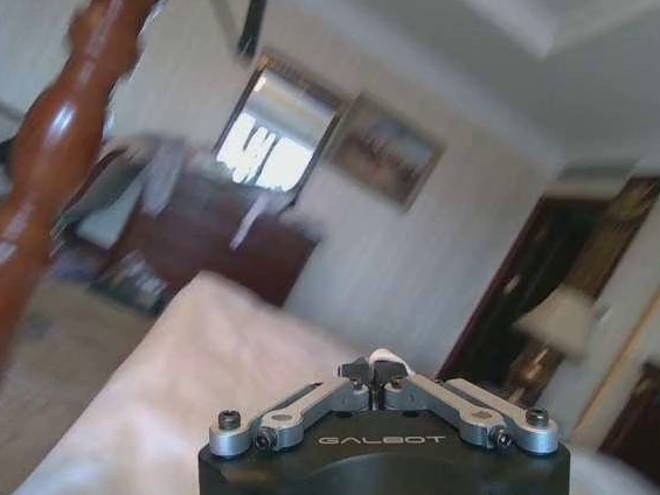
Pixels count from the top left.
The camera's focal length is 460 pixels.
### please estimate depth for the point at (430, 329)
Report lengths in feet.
12.8 feet

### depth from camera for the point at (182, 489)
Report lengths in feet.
1.9 feet

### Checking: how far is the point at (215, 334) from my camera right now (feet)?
3.9 feet

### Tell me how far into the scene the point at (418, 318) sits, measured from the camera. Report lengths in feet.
12.7 feet

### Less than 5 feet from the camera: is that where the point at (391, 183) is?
no

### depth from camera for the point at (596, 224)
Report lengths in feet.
10.7 feet

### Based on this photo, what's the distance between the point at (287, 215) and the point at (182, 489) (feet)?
8.7 feet

